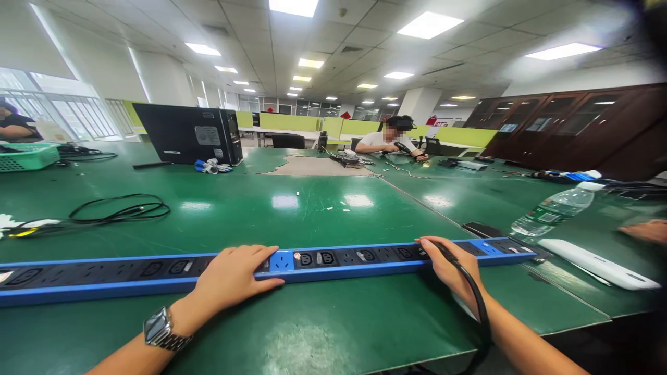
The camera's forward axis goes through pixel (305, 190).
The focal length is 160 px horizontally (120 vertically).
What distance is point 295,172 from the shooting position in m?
0.919

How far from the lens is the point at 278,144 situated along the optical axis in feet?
6.621

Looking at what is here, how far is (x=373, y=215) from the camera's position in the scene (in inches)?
21.61

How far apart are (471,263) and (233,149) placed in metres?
1.035

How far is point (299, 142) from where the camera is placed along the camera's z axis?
80.95 inches

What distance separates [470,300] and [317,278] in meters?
0.236

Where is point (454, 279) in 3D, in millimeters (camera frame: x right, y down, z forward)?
(249, 197, 274)

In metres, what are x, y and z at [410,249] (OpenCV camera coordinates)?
(0.228, 0.168, 0.357)

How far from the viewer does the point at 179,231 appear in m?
0.419

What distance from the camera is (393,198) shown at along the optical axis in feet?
2.270

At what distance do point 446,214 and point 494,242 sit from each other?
210 millimetres

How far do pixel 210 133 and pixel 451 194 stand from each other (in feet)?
4.187

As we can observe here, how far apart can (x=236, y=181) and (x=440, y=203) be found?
0.907 meters

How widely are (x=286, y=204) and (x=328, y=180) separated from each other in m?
0.340

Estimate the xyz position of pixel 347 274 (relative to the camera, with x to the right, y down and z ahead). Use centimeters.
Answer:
(7.8, 20.4, 30.3)

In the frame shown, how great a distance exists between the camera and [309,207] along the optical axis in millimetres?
566

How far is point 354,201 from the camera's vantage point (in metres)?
0.631

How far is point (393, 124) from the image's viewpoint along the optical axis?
1.581m
